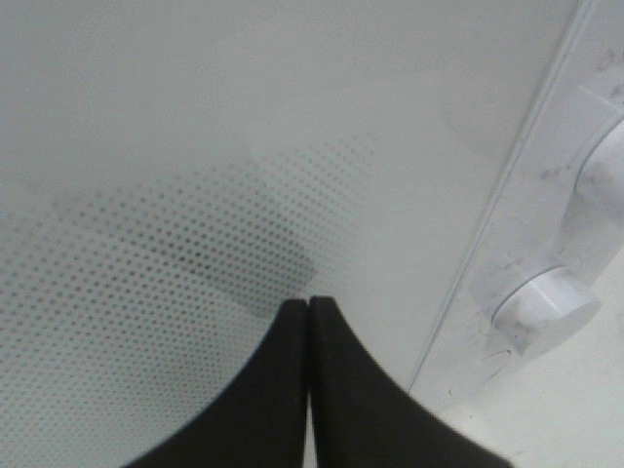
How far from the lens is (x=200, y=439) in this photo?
64 millimetres

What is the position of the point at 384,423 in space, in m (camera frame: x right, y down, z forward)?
(0.010, 0.029, 0.067)

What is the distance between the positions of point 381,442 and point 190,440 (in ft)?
0.082

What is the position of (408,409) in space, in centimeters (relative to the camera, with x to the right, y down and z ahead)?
(1.4, 2.9, 7.1)

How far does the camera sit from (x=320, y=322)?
101 millimetres

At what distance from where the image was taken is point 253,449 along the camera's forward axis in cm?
6.1

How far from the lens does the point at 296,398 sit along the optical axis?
0.253ft

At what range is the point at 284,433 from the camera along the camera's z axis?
6.5 centimetres

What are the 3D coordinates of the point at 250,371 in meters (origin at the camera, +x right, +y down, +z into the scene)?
(-0.010, 0.028, 0.084)

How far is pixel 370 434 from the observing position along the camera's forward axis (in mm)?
65

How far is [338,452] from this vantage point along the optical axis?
6.0 cm

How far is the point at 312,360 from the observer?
0.095 m

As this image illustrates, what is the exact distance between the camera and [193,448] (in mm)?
62
